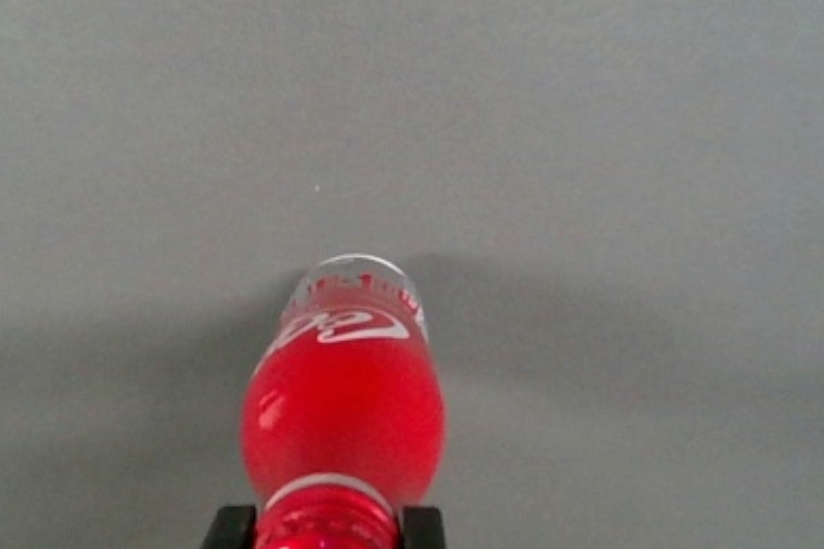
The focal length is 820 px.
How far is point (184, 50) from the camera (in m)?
0.330
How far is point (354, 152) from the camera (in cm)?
33.8
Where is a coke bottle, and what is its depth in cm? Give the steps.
Position in the image: (343, 413)
Opposite edges: (245, 464), (437, 464)
Span in pixels = 437 - 245 = 192 px
Real span ~ 4.3 cm
Depth = focal length * real span / span in pixels = 820 * 4.3 / 192 = 18.4 cm
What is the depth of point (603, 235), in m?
0.344
